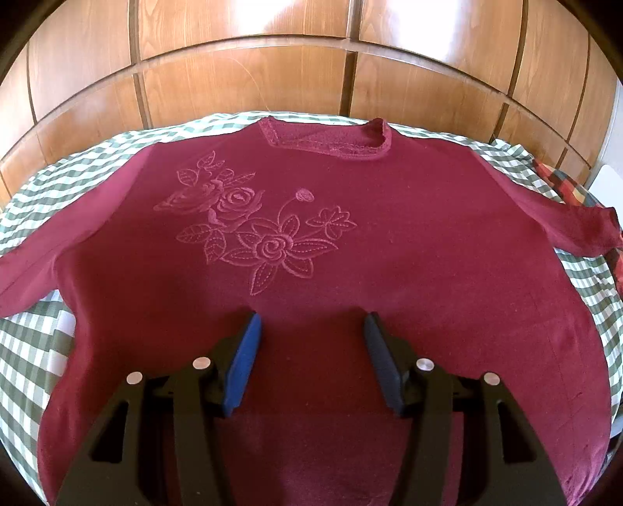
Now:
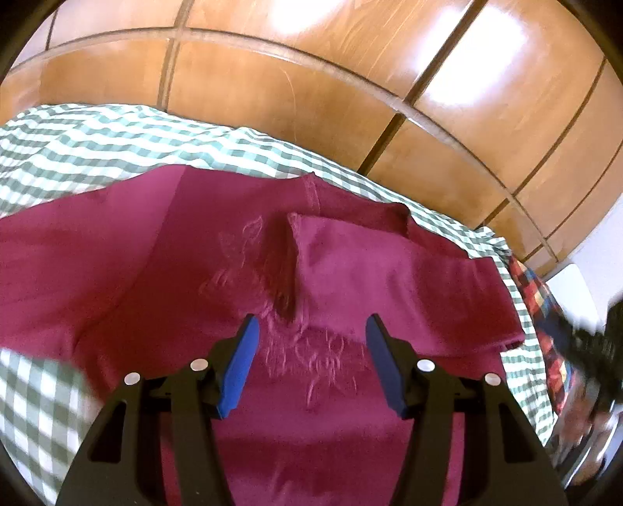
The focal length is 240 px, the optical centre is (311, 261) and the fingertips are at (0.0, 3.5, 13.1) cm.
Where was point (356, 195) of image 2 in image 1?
[324, 124]
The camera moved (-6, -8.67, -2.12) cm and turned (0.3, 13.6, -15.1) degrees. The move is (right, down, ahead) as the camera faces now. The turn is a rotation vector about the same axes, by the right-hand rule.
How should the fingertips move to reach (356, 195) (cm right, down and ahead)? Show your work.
In image 1: (324, 124)
Lens distortion: too large to triangulate
Estimated depth: about 29.5 cm
Right of the camera: about 5.8 cm
Down from the camera: about -8.5 cm
From the fingertips = (right, down, depth) - fingertips = (5.8, -8.5, 29.5) - (0.0, 3.5, 13.1) = (5.8, -12.0, 16.4) cm
Between the fingers? no
